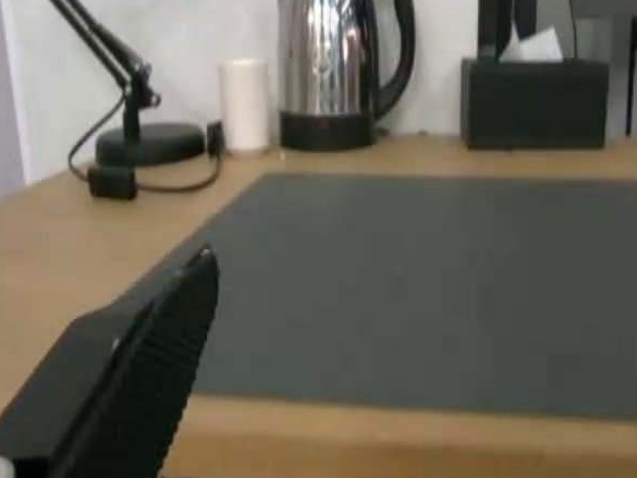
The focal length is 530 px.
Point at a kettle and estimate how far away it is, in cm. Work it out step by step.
Location: (333, 97)
Edge pixels: (279, 41), (415, 41)
Span in the image = 415 − 279 = 136 px
Physical span ≈ 20.1 cm
Depth = focal length × physical span / span in the image = 530 × 20.1 / 136 = 78.3 cm
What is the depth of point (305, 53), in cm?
73.6
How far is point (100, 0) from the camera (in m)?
0.898
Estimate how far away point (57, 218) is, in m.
0.495
